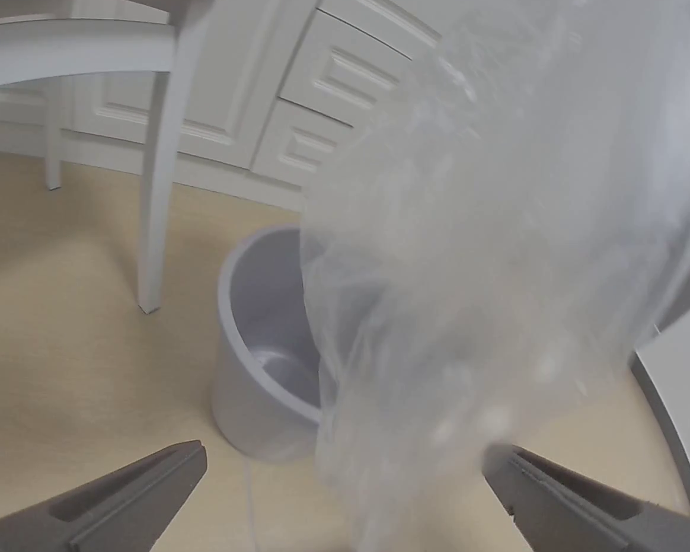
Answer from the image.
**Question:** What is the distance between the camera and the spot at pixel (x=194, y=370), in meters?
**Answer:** 0.398 meters

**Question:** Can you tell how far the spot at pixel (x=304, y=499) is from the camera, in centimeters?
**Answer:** 34.5 centimeters

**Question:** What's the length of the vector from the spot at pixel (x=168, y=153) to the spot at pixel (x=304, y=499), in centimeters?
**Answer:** 44.4 centimeters

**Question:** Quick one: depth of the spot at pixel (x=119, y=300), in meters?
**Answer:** 0.404 meters

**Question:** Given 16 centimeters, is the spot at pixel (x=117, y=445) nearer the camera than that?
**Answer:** no

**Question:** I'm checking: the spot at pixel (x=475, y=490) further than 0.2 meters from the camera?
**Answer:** yes

